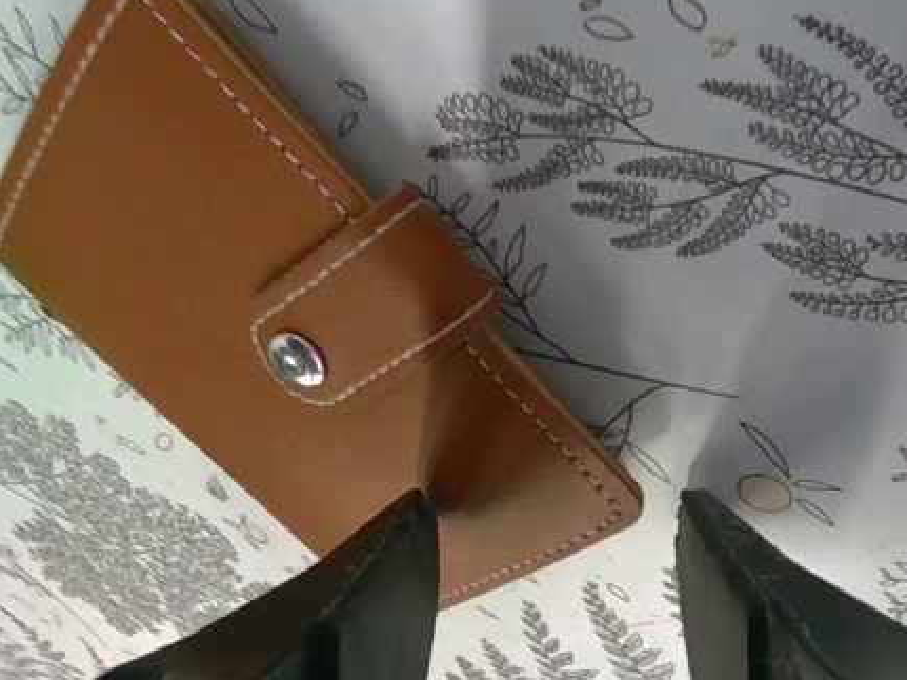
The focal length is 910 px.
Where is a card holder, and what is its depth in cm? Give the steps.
Position in the image: (283, 302)
Edge pixels: (44, 81), (568, 553)
Apparent span = √((568 - 44)² + (553 - 81)²) = 705 px
True span ≈ 10.8 cm
Depth = focal length × true span / apparent span = 910 × 10.8 / 705 = 13.9 cm
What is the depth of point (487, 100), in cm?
12.2
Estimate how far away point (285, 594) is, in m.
0.10
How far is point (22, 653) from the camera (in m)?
0.32
